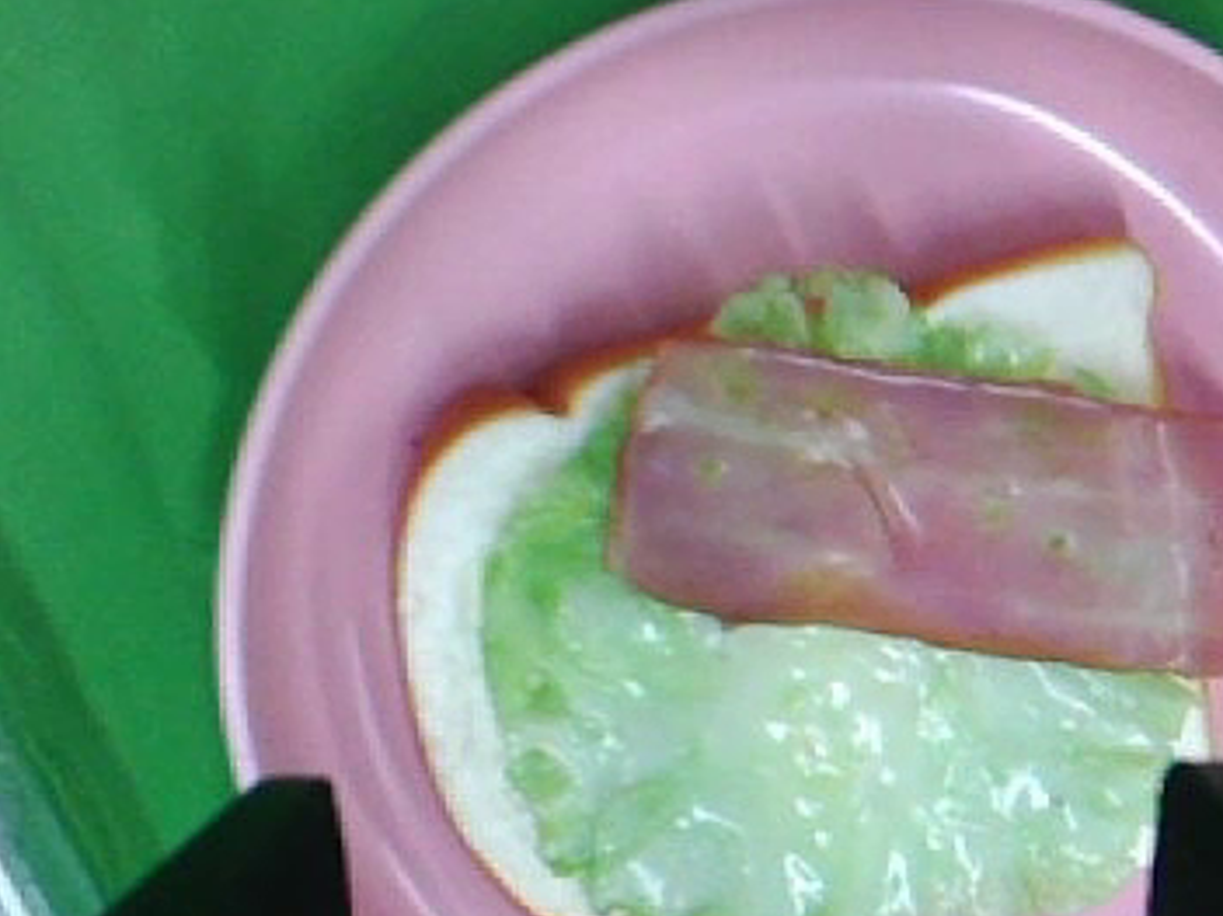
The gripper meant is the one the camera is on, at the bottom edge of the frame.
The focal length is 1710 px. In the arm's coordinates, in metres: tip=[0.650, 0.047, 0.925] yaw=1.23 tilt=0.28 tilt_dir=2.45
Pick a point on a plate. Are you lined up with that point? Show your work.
Plate: at (925, 123)
Where the gripper would land: (630, 539)
Error right in the image ≈ 0.050 m
Error up in the image ≈ 0.066 m
Image right, in the arm's axes = (cos(yaw), sin(yaw)) = (cos(1.23), sin(1.23)) = (0.334, 0.942)
Image up, in the arm's axes = (-sin(yaw), cos(yaw)) = (-0.942, 0.334)
Move = error right × image right + error up × image up = 0.050 × (0.334, 0.942) + 0.066 × (-0.942, 0.334) = (-0.045, 0.069) m
New position = tip + move = (0.650, 0.047) + (-0.045, 0.069) = (0.605, 0.116) m
Distance to move = √((-0.045)² + 0.069²) = 0.082 m
Lined up (within 0.02 m)? 0.082 ≥ 0.02, so no
